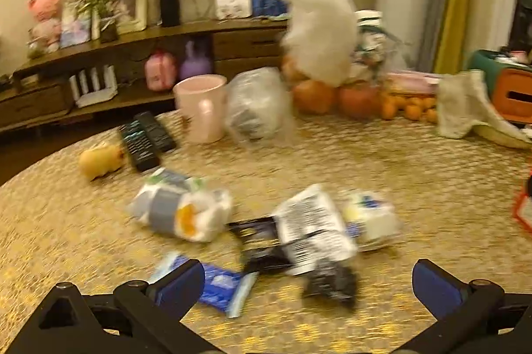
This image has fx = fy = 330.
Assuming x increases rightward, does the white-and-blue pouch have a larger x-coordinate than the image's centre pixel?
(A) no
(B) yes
B
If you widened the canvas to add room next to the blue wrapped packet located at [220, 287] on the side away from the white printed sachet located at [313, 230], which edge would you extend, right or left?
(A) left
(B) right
A
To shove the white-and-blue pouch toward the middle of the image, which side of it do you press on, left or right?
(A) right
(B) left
A
